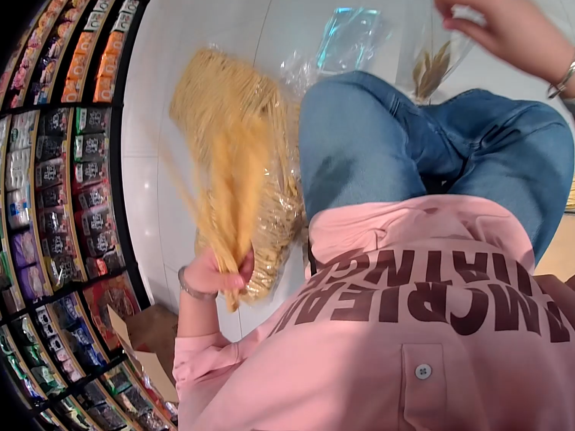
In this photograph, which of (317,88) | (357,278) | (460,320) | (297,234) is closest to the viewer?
(460,320)

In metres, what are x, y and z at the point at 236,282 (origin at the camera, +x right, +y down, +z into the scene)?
(-0.059, 0.075, 0.254)

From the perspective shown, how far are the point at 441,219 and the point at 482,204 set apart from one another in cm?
7.5

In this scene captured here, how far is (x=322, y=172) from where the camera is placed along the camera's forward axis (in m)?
0.383

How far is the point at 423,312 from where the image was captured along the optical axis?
0.139 meters

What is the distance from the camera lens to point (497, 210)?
0.819 ft

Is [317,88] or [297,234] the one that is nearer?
[317,88]

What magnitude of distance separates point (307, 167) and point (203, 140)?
1.453 feet

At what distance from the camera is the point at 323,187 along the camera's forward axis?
0.387 m

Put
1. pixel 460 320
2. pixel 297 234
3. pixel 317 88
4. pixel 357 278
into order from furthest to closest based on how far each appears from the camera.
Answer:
pixel 297 234
pixel 317 88
pixel 357 278
pixel 460 320

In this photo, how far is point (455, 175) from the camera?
43.1 cm

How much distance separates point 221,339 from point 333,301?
0.801 ft

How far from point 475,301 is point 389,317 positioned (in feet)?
0.230

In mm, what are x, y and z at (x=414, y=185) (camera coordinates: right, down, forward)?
(217, -54, 360)

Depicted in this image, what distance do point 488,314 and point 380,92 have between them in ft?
1.215

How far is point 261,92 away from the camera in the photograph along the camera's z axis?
59.4 cm

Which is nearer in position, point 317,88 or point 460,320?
point 460,320

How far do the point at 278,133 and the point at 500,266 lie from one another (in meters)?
0.565

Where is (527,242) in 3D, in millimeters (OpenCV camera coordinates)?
(363, 42, 216)

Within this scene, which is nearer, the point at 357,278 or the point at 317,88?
the point at 357,278

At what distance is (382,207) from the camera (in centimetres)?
34.2

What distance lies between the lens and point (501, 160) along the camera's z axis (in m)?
0.255

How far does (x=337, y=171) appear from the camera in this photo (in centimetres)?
36.4
